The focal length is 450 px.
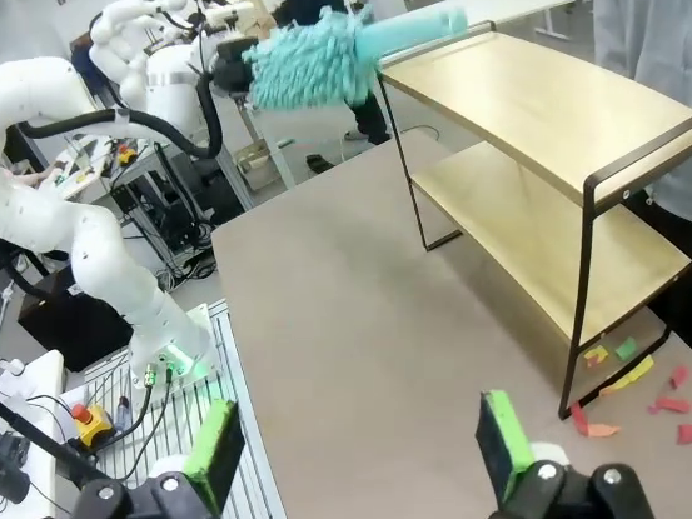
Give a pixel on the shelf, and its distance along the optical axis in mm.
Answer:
[559,123], 385 mm

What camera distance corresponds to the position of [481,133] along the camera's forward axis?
42.1cm

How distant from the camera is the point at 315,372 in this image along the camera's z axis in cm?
69.4

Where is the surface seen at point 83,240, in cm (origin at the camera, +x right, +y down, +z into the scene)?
(-46.8, -3.5, 71.3)

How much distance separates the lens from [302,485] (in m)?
0.558

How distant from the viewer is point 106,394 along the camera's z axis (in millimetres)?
978

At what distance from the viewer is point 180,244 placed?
2438mm

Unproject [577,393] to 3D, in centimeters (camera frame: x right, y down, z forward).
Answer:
(30.7, 17.5, 52.6)

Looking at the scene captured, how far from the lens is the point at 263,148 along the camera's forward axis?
3162mm

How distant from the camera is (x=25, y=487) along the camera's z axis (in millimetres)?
688

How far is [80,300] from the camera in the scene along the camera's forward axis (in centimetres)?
200.8

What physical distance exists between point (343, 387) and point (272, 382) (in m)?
0.125

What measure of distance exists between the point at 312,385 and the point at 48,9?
6.020 m

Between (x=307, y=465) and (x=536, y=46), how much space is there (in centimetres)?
65.9

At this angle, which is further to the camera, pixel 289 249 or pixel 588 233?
pixel 289 249

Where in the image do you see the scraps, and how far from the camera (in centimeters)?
(631,377), 50.6 centimeters

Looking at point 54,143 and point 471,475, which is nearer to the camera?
point 471,475

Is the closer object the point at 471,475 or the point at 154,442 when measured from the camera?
the point at 471,475

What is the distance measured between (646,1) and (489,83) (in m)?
0.347
